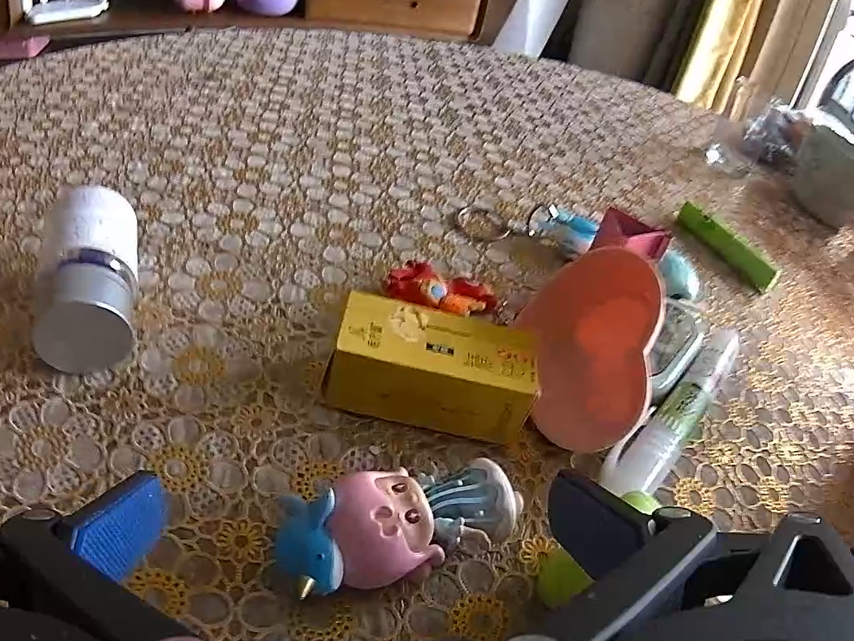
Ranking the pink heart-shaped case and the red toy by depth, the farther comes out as the red toy.
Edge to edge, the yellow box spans 0.040 m.
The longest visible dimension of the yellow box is 0.068 m.
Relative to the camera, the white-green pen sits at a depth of 0.209 m.
